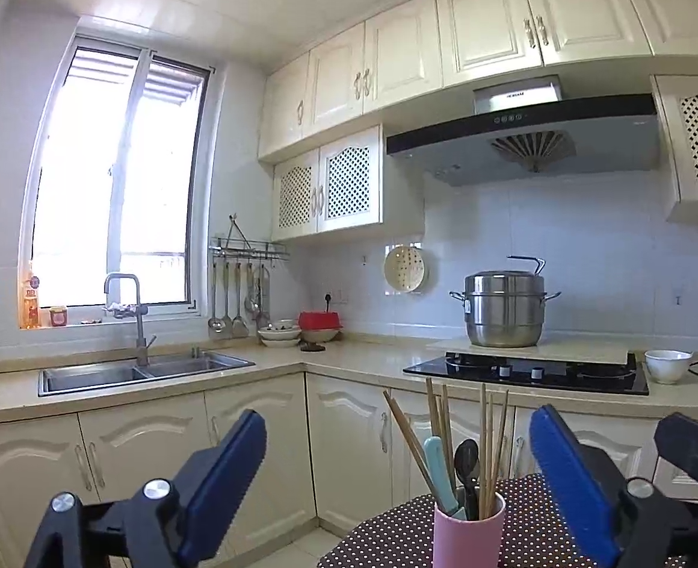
How much greater is the camera distance to pixel (364, 281) than to pixel (510, 98)? I need it in cm.
75.8
Find the depth of pixel (482, 159). I need it in cm.
110.4
the depth at pixel (310, 413)? I need it in cm.
124.4
I want to know how far pixel (355, 401) is from the camera. I need it in cm.
109.8
Find the real distance, not the image one, between pixel (510, 98) and pixel (364, 281). I need it in cm.
102.6
Less than 80 centimetres from the camera: is that where pixel (278, 474) is?
No.
